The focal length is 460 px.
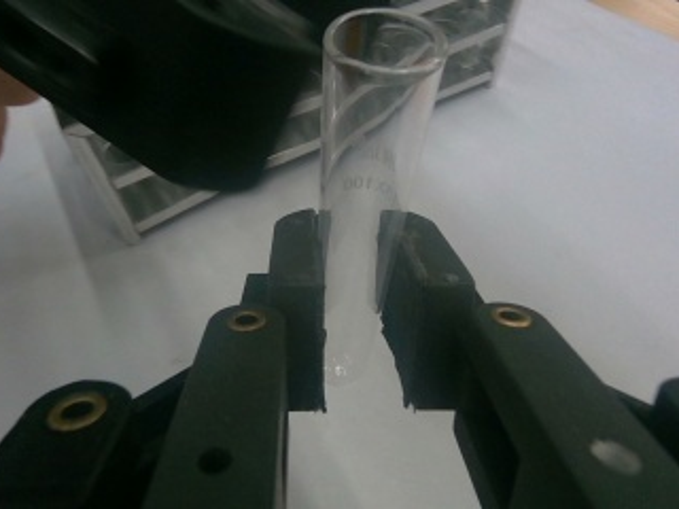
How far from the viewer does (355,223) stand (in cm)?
8.2

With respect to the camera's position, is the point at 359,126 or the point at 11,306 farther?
the point at 11,306

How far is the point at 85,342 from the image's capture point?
19.1 cm

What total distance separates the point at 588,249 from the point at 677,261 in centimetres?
3.9

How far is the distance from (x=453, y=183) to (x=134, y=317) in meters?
0.17

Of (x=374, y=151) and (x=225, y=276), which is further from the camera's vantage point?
(x=225, y=276)

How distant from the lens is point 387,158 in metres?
0.07

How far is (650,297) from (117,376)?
0.23m

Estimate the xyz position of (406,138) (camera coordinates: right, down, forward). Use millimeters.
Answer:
(10, -18, 71)

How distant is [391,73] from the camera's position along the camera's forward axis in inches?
2.52

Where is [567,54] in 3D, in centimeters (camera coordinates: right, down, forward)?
(15.5, -13.7, 32.1)

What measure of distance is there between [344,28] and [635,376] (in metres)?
0.18

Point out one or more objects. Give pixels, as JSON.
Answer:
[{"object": "glass tube", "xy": [368, 202]}]

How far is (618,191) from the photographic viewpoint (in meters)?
0.24

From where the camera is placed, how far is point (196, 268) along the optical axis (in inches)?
8.45

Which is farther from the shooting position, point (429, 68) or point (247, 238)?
point (247, 238)

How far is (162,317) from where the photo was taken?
19.9cm

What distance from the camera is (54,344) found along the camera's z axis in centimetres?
19.0
